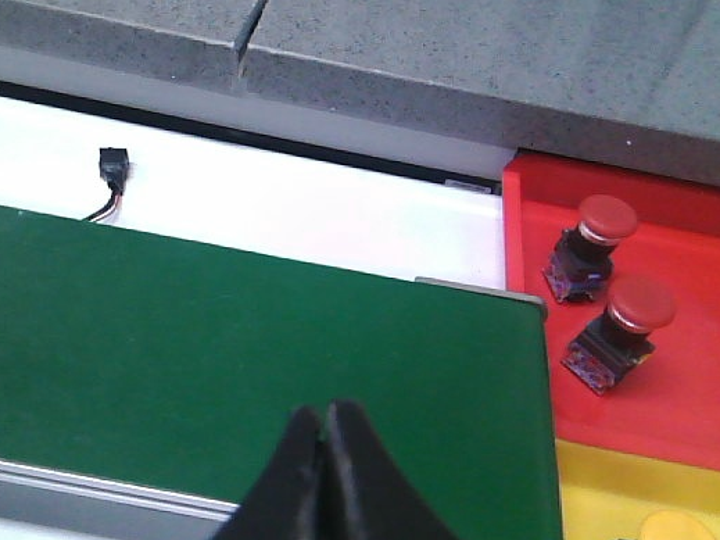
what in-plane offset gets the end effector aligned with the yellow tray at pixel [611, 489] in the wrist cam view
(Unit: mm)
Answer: right by 160mm and down by 182mm
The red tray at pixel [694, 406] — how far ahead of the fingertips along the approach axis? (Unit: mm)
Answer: 283mm
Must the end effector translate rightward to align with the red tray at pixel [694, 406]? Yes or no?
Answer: yes
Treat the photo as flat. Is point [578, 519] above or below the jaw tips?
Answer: below
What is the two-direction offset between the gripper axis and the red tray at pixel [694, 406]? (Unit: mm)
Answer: right by 231mm and down by 162mm
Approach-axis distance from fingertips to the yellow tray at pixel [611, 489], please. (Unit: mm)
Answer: 226mm
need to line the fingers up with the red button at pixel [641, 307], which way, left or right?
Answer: right
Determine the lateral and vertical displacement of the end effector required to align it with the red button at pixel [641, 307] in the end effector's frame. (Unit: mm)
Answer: right by 176mm and down by 85mm
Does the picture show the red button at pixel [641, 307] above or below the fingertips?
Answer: above
